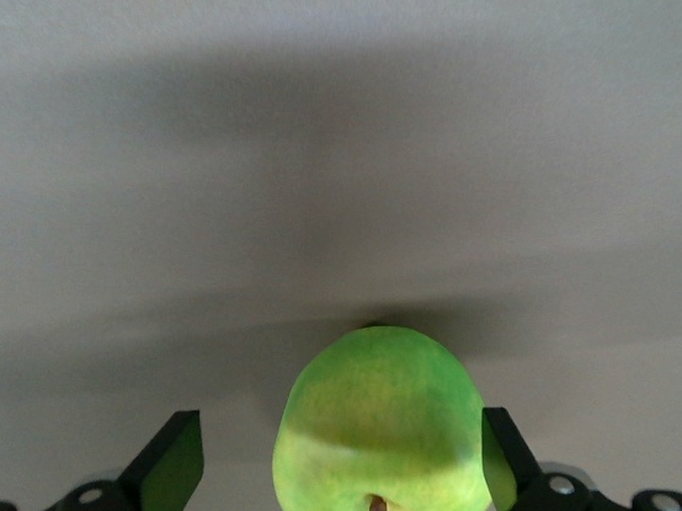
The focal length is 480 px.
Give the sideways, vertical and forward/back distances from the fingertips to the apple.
0.5 inches to the right / 0.2 inches down / 0.6 inches back
